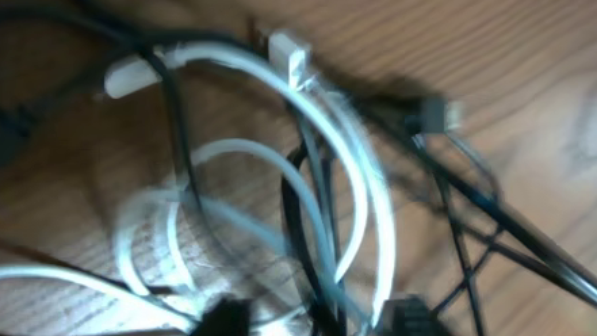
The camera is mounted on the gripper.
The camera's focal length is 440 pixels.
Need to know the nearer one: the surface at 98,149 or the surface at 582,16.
the surface at 98,149

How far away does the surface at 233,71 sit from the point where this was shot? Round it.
6 inches

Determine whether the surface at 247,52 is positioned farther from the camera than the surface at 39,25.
yes

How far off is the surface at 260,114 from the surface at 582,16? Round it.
8 inches

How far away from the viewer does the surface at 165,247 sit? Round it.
6 inches

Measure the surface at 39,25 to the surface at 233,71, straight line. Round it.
2 inches

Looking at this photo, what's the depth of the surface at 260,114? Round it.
6 inches

